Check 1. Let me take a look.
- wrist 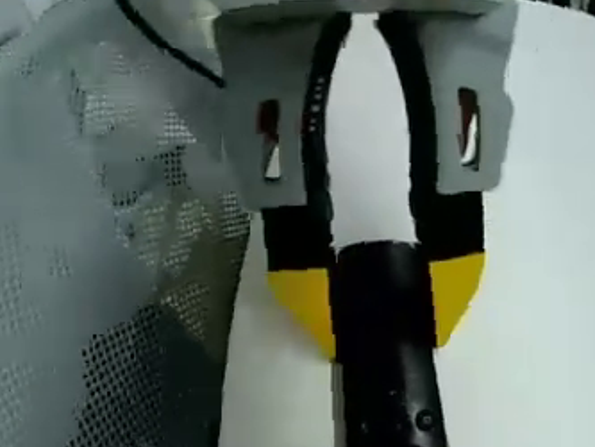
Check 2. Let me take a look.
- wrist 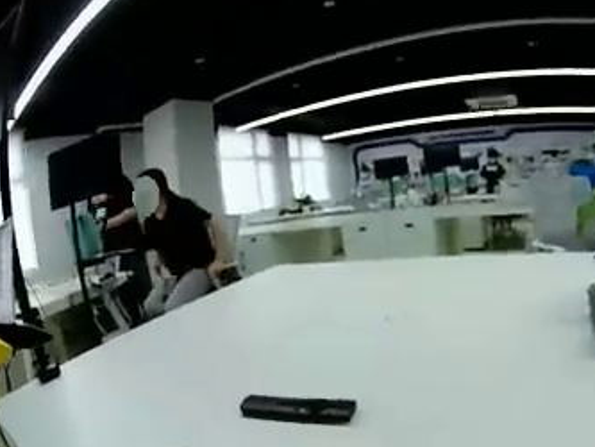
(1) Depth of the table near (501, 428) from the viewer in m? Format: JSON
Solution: {"result_m": 0.296}
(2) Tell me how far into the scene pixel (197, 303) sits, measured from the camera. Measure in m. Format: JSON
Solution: {"result_m": 1.073}
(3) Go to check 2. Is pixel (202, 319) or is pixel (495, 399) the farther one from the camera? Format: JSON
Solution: {"result": "pixel (202, 319)"}
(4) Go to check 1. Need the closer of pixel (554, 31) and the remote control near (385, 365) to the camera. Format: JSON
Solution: {"result": "remote control near (385, 365)"}
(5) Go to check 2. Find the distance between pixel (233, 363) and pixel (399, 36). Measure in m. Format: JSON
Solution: {"result_m": 3.033}
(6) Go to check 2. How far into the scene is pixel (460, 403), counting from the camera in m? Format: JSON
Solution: {"result_m": 0.364}
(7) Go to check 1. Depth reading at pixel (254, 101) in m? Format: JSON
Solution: {"result_m": 0.117}
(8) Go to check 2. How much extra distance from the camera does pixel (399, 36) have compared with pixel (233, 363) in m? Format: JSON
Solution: {"result_m": 2.245}
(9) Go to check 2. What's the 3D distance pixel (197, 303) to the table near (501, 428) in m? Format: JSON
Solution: {"result_m": 0.923}
